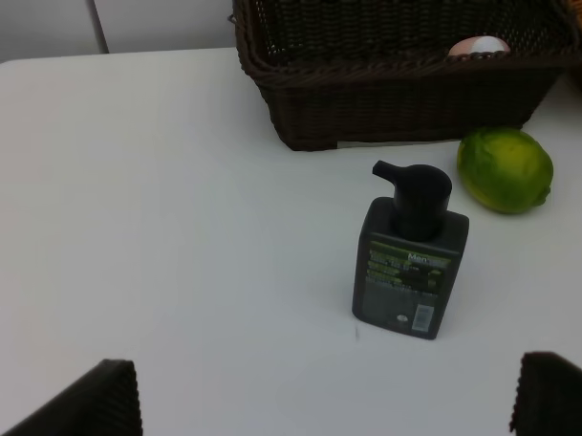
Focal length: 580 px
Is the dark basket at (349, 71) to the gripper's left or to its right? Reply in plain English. Right.
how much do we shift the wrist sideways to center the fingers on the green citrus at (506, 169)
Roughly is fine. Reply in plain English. About 6 inches right.
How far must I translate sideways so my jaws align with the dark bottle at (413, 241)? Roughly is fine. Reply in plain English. My estimate is 2 inches right.
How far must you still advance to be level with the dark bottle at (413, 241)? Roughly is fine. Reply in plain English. It's 8 inches.
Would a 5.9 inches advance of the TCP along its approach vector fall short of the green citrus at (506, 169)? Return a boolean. true
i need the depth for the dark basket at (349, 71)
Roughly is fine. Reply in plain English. The camera is 18 inches from the dark basket at (349, 71).
